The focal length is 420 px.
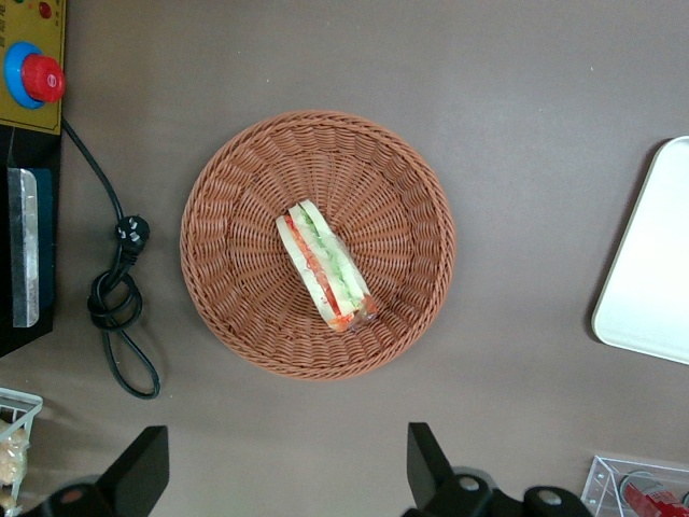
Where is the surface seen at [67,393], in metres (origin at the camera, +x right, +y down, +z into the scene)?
(-0.354, 0.164, 0.525)

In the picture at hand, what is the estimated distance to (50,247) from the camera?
1.509 ft

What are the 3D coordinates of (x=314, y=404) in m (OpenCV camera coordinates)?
(-0.042, 0.182, 0.540)

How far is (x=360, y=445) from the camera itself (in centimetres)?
55.4

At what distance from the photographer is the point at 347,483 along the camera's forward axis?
563 millimetres

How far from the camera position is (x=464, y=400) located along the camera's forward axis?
0.548m

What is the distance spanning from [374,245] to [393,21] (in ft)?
0.818

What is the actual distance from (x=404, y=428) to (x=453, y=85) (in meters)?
0.430

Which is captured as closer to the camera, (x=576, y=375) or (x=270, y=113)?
(x=270, y=113)

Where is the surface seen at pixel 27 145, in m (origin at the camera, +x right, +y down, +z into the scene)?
(-0.312, -0.115, 0.405)

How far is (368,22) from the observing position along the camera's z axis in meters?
0.459

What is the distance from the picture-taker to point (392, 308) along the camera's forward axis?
50.1 cm

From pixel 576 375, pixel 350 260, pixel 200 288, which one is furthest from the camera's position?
pixel 576 375

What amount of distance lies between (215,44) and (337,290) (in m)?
0.305

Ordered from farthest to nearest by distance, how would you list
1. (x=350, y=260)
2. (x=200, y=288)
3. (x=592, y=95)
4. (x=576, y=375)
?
(x=576, y=375), (x=592, y=95), (x=200, y=288), (x=350, y=260)

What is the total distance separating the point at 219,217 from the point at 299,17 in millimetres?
236

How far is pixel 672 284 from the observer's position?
20.76 inches

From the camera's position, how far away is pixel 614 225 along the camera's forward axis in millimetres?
512

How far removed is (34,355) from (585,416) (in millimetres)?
715

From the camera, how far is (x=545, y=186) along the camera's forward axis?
50.0cm

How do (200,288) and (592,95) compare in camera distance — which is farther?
(592,95)

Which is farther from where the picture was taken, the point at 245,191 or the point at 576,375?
the point at 576,375

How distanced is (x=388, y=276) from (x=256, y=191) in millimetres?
181
